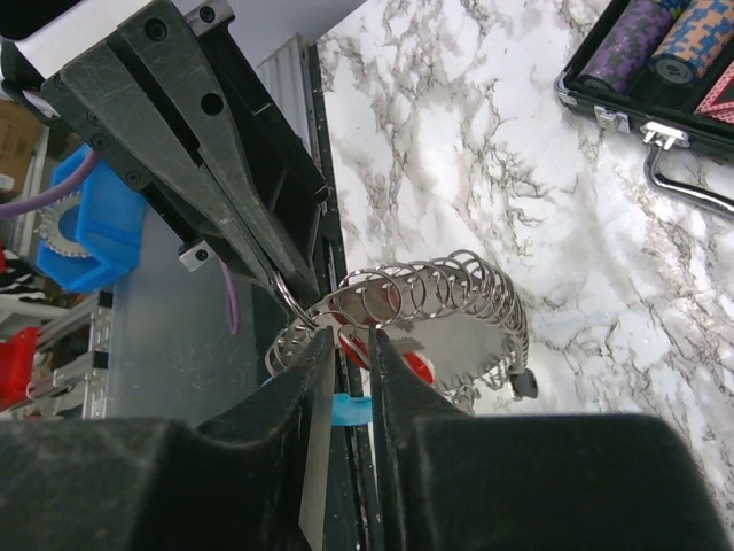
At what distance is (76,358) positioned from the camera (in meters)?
0.875

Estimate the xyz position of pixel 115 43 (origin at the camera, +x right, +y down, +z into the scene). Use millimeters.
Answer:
(-93, -86, 163)

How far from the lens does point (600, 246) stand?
0.366m

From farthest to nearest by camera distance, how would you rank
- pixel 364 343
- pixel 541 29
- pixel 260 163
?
pixel 541 29
pixel 260 163
pixel 364 343

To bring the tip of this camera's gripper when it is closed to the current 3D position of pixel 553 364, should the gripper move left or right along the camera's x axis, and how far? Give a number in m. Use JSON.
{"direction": "right", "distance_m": 0.155}

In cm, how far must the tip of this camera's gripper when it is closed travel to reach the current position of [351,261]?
37.4

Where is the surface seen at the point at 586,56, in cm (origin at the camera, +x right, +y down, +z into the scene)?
(18.4, -18.8, 37.9)

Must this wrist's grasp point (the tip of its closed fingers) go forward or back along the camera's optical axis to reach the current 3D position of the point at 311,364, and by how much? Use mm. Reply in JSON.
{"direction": "back", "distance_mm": 39}

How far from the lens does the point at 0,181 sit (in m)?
1.808

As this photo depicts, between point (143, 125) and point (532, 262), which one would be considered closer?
point (143, 125)

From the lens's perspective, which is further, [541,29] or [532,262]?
[541,29]

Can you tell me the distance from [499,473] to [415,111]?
0.532 metres

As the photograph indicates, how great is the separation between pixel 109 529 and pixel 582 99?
42.3 cm

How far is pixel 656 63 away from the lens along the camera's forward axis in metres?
0.345

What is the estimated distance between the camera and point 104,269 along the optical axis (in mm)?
778

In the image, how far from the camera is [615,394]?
0.334 m

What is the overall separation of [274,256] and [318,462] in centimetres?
7.2

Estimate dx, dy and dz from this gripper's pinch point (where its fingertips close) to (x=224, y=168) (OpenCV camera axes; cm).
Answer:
(-4.5, -5.8, 0.8)

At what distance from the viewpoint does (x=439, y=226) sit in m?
0.462

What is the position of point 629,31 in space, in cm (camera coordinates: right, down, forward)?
(20.3, -19.2, 34.8)

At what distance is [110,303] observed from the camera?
2.765 feet

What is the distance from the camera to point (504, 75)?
0.463m

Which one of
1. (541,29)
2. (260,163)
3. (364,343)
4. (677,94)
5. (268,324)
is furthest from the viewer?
(268,324)

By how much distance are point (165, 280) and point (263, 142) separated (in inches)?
24.70

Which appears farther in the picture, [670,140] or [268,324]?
[268,324]

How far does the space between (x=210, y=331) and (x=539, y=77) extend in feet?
1.706

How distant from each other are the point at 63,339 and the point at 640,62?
1.065m
